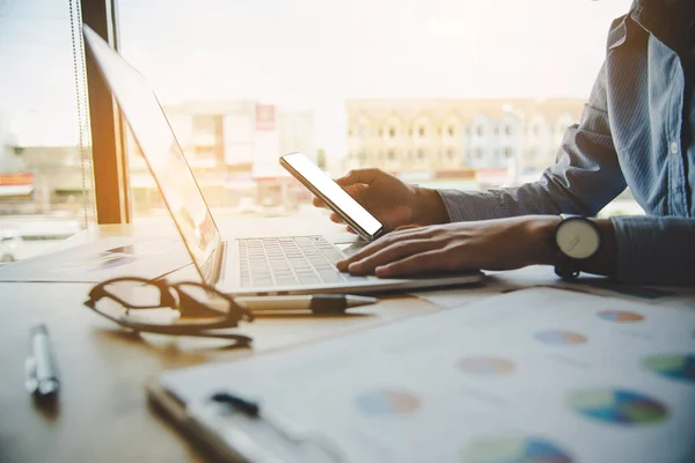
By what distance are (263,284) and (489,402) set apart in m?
0.33

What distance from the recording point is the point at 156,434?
0.85 feet

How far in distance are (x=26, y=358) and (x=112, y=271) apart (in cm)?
37

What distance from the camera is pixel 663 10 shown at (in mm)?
833

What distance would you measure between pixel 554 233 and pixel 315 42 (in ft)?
7.22

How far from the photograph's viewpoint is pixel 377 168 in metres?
1.07

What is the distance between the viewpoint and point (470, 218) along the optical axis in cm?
99

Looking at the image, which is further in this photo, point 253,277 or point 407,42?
point 407,42

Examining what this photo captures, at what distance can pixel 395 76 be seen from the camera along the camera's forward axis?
2715mm

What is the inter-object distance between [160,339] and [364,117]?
3.94 metres

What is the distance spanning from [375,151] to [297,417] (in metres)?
4.96

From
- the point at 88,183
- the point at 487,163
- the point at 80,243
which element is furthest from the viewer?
the point at 487,163

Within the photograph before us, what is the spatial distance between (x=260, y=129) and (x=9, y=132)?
1.35m

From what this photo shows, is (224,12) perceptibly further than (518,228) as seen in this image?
Yes

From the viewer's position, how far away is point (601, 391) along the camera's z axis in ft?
0.89

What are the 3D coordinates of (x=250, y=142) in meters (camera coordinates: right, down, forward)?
(-0.60, -0.55, 2.94)

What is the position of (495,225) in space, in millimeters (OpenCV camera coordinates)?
(199, -9, 640)

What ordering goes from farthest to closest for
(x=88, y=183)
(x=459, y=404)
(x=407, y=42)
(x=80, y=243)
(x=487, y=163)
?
1. (x=487, y=163)
2. (x=407, y=42)
3. (x=88, y=183)
4. (x=80, y=243)
5. (x=459, y=404)

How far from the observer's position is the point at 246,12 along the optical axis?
2.36m

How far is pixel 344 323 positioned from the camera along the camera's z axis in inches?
17.6

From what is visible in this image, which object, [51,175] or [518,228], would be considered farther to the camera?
[51,175]

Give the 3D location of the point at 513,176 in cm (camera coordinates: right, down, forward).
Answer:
(119, -39, 339)

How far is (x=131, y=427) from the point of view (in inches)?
10.5
